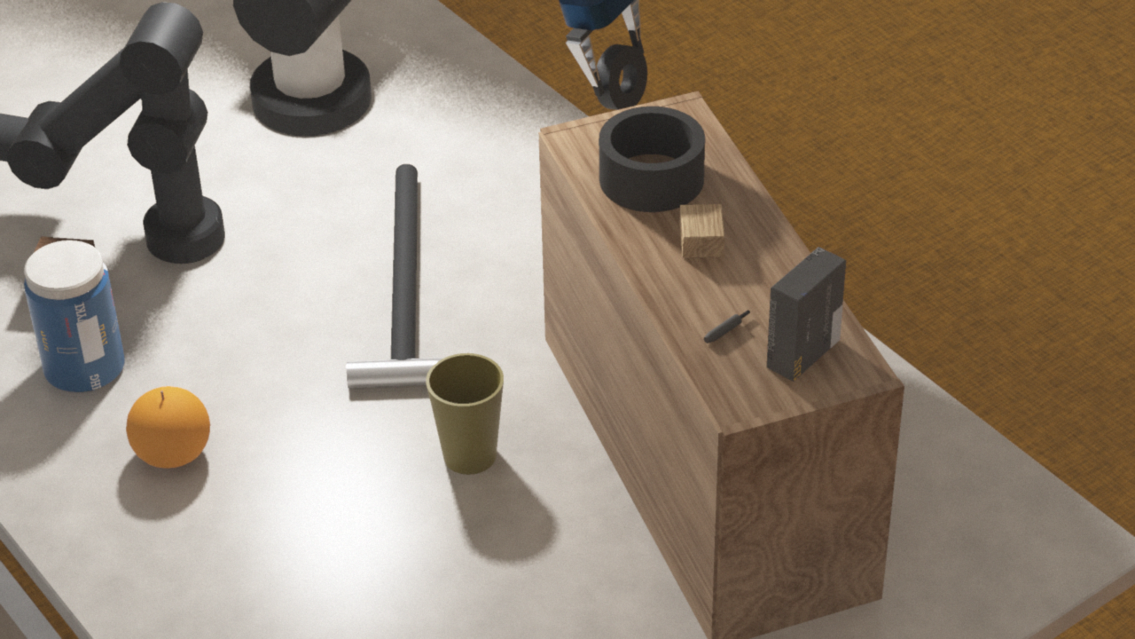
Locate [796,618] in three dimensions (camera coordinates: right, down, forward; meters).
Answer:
(0.205, 0.267, 2.099)

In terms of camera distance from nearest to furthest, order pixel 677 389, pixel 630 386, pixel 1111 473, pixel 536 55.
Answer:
pixel 677 389
pixel 630 386
pixel 1111 473
pixel 536 55

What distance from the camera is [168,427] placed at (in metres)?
2.219

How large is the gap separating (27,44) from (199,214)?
1.529 feet

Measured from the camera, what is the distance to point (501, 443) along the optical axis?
2285 mm

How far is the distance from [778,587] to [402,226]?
658 millimetres

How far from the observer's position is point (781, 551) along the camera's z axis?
2032mm

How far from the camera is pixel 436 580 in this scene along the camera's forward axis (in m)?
2.152

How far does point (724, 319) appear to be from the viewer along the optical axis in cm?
201.7

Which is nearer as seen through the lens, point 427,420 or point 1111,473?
point 427,420

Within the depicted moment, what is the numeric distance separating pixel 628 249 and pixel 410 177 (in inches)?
20.93

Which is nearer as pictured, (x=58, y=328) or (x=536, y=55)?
(x=58, y=328)

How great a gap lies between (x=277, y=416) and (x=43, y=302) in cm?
25.2

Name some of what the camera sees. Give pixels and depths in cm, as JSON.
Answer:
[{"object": "block", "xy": [701, 231], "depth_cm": 206.9}, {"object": "cup", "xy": [466, 410], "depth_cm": 218.3}]

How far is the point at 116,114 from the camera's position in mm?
2405

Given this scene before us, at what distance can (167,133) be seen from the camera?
238.5 centimetres

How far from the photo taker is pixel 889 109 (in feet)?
12.516

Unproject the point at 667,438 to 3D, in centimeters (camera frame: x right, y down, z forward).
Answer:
(8.8, 10.5, 206.0)
